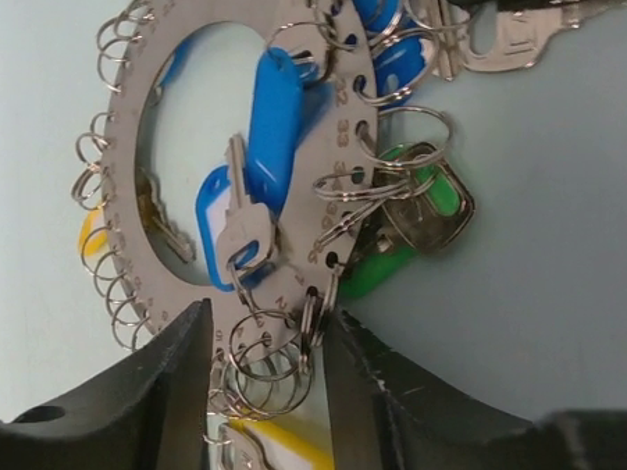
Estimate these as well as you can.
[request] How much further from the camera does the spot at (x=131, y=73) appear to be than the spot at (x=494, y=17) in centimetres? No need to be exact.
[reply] 9
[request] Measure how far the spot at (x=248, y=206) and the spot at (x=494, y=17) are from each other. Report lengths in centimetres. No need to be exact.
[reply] 8
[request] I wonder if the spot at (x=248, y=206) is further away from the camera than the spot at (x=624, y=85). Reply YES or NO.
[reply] YES.
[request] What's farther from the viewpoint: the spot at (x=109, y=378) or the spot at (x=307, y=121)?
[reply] spot at (x=307, y=121)
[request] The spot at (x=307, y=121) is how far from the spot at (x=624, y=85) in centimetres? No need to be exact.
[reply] 8
